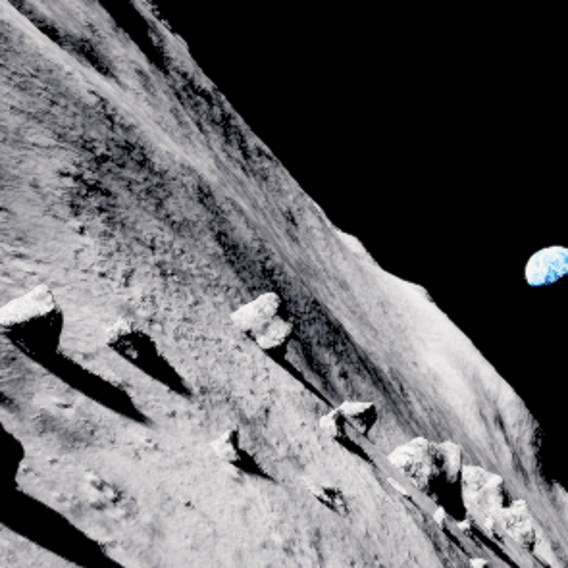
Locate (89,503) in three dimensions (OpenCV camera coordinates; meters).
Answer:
(-4.82, 5.55, 15.37)

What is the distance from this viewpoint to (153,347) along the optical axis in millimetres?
32916

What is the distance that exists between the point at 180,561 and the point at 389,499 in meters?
31.6

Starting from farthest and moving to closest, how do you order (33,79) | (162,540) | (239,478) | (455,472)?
(455,472)
(33,79)
(239,478)
(162,540)

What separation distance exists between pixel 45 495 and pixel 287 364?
166 ft

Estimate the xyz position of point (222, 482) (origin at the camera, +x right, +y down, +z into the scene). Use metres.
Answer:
(-2.48, 8.24, 24.88)

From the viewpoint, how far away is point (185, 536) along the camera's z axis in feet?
57.0

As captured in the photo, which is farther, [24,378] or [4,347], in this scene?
[4,347]

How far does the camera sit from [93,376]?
2581 cm

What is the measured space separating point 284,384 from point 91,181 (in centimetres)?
2433

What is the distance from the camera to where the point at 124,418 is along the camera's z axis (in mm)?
23763

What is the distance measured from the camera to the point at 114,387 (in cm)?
2639

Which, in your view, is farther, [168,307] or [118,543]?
[168,307]

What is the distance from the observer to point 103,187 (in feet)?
192

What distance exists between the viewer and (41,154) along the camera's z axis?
168ft

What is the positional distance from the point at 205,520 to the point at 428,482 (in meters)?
51.8

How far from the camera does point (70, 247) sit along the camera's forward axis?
141 ft

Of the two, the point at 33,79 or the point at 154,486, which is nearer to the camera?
the point at 154,486

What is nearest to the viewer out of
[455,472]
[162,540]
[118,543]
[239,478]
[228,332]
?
[118,543]

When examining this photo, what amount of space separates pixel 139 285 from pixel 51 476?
3230 centimetres

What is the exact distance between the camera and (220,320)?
56.1 metres

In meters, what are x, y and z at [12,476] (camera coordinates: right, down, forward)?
(-5.39, 3.92, 12.51)

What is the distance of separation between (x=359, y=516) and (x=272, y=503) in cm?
1000
